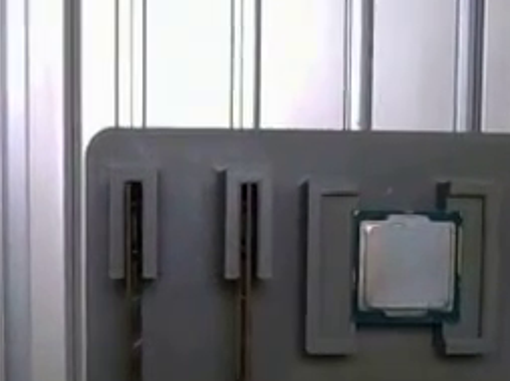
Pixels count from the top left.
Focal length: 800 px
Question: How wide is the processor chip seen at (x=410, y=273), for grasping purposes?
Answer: about 3.4 centimetres

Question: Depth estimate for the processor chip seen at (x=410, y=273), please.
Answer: about 26.0 centimetres

